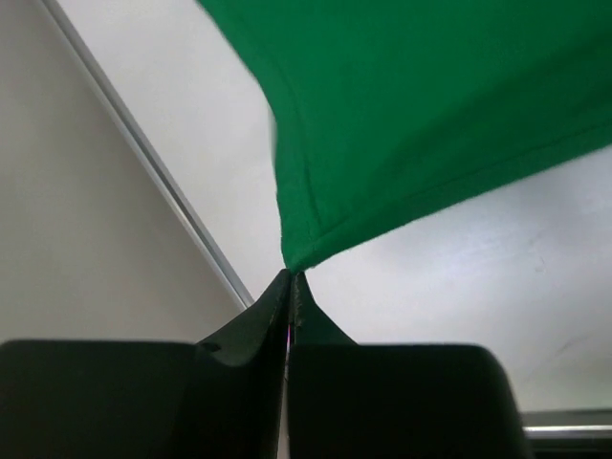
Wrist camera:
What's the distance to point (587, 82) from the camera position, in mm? About 170 millimeters.
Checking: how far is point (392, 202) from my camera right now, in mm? About 240 millimeters.
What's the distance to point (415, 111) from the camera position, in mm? About 208 millimeters.
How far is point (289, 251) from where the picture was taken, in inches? About 11.8 inches.
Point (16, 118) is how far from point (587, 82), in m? About 0.391 meters.
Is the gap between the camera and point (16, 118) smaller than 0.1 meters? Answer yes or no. No.
